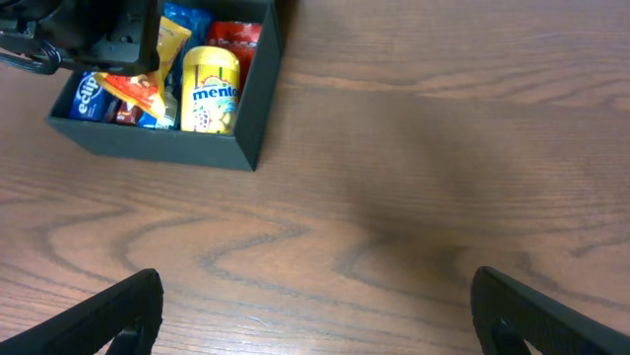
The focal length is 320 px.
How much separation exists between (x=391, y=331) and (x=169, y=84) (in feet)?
1.073

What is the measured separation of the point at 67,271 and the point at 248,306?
0.195m

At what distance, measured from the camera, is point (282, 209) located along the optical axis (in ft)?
1.116

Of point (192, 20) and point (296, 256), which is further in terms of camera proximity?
point (192, 20)

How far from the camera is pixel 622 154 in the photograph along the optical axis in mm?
343

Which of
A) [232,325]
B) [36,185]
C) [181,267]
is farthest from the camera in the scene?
[36,185]

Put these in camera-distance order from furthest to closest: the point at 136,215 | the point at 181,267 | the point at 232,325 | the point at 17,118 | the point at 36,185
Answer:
the point at 17,118 → the point at 36,185 → the point at 136,215 → the point at 181,267 → the point at 232,325

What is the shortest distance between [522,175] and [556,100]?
116 mm

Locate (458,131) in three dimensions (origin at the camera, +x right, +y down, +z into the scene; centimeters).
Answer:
(16.8, -5.1, 36.5)

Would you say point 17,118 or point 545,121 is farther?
point 17,118

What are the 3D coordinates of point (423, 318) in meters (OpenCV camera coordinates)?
(0.102, 0.129, 0.290)

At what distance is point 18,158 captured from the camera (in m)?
0.386

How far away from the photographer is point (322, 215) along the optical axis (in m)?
0.335

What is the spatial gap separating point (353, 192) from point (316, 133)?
8.5 cm

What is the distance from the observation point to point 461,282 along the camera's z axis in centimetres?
30.0

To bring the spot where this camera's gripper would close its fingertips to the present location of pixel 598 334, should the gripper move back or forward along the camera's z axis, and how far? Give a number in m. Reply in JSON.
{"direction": "back", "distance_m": 0.037}

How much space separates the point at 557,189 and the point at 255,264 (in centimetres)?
32.2

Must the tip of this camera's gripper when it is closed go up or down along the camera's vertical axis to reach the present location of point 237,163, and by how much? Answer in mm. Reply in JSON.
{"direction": "up", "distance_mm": 48}

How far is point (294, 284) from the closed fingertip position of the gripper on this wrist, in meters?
0.226

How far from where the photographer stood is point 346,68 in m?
0.413

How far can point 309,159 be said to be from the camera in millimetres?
363

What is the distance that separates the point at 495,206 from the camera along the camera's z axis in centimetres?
32.8

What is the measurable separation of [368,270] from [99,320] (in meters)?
0.265

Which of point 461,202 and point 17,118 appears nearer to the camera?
point 461,202

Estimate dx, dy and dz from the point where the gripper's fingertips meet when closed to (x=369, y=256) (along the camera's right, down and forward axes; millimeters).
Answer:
(57, 45, 220)

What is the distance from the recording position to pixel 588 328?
60mm

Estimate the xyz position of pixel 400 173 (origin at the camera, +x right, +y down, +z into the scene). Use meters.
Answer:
(0.096, -0.003, 0.349)
